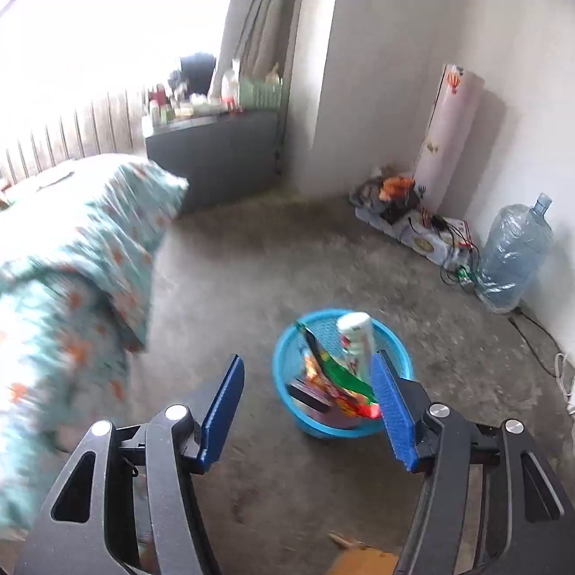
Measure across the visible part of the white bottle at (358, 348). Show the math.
True span ≈ 5.9 cm
Opposite edges: (344, 350), (375, 346)
Apparent span = √((375 - 344)² + (350 - 346)²) = 31 px
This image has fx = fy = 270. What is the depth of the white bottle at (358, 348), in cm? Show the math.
Depth = focal length × true span / apparent span = 270 × 5.9 / 31 = 51.4 cm
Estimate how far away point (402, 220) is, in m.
1.039
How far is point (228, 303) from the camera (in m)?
0.793
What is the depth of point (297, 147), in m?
1.123
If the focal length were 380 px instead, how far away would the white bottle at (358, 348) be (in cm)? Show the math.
Depth = focal length × true span / apparent span = 380 × 5.9 / 31 = 72.3 cm
